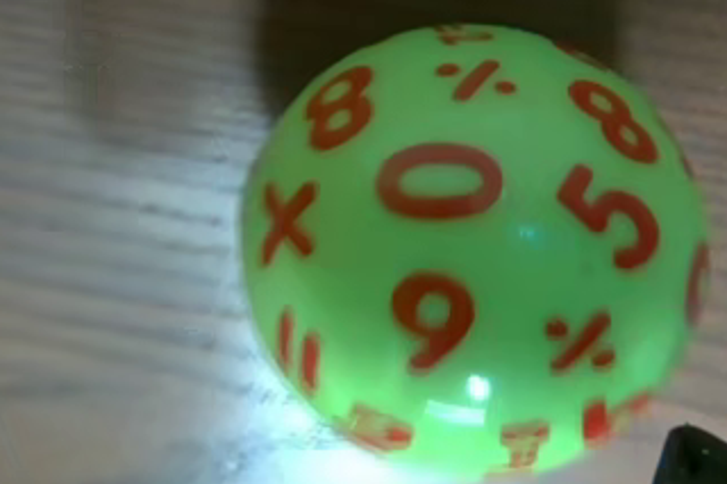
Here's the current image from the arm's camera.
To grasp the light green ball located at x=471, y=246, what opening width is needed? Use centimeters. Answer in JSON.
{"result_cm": 5.7}
